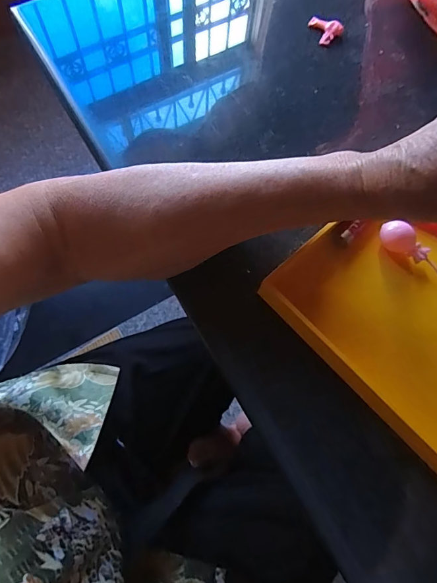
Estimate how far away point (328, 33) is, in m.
0.38
